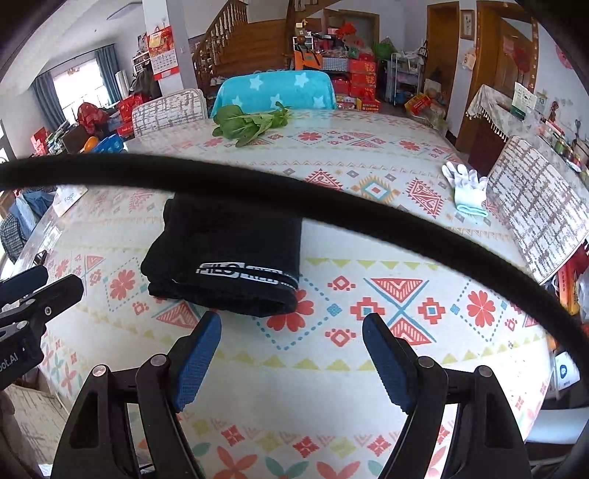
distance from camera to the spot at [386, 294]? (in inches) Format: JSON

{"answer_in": 8.7}

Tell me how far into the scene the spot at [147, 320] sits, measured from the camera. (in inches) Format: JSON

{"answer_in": 8.6}

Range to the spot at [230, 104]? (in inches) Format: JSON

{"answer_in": 26.8}

